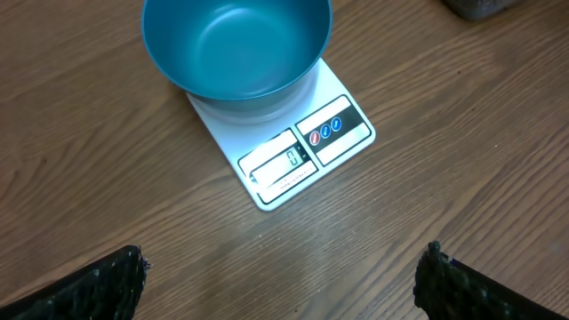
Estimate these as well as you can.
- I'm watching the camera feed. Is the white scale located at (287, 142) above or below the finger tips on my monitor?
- In the photo, the white scale located at (287, 142) is above the finger tips.
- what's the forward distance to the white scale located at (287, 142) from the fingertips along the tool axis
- That'd be 8.4 in.
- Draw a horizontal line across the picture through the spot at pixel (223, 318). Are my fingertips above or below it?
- The fingertips appear above the spot at pixel (223, 318) in the picture.
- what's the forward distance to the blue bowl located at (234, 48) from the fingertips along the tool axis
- That'd be 10.4 in.
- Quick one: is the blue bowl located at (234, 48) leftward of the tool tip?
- Yes.
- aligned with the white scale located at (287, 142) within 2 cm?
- No.
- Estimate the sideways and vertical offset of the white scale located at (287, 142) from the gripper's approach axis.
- Go 0.1 in to the right and 1.8 in down.
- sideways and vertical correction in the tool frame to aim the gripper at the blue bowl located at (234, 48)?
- In gripper coordinates, pointing the fingers straight at the blue bowl located at (234, 48) calls for a shift of 2.2 in to the left and 1.7 in up.
